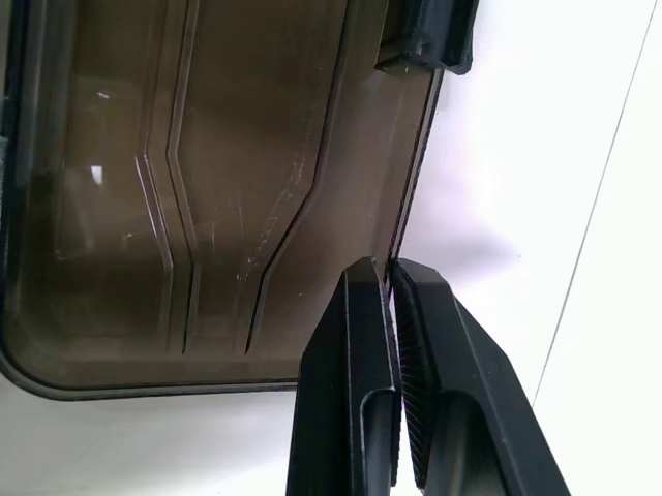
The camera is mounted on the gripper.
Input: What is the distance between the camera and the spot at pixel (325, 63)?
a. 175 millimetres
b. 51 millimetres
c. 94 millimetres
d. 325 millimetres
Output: c
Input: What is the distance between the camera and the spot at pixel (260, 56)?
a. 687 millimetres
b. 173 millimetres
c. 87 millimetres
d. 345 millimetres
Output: c
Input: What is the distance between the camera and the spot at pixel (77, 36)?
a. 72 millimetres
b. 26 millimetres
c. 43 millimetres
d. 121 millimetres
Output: a
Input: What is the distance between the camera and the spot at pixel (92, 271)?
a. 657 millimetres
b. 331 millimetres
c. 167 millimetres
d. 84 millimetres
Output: d
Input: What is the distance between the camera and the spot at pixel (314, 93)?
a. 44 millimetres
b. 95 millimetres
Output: b
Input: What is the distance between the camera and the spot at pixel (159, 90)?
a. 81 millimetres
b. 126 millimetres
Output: a
